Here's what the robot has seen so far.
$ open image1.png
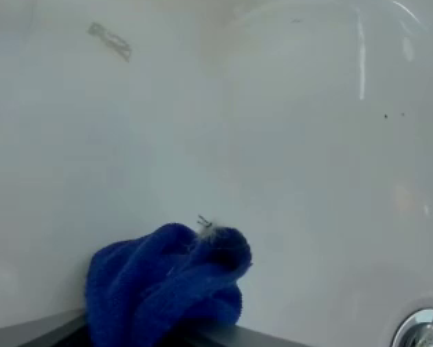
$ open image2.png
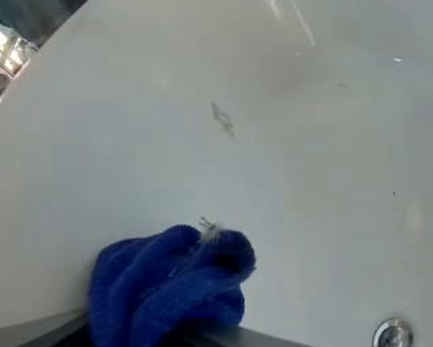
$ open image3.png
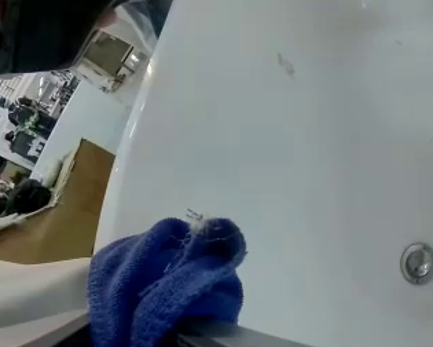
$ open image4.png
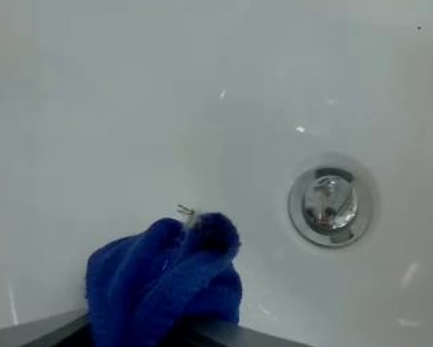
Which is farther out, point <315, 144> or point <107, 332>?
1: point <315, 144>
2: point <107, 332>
1
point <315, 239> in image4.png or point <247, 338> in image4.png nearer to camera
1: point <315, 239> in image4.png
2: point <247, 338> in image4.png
2
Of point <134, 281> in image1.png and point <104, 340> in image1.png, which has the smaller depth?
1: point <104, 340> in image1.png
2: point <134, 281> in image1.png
1
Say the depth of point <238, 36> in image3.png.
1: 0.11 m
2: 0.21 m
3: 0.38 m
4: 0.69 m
3
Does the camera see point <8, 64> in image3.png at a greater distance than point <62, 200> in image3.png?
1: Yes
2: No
2
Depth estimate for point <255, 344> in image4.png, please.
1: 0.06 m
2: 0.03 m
1
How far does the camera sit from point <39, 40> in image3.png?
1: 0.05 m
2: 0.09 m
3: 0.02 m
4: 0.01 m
2
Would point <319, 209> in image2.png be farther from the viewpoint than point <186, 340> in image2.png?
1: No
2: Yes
2
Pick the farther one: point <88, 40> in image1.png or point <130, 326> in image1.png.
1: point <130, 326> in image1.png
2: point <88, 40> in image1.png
2
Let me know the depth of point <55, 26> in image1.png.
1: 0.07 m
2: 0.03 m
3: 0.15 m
3
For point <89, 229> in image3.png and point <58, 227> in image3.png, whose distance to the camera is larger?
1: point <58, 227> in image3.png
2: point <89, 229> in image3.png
2
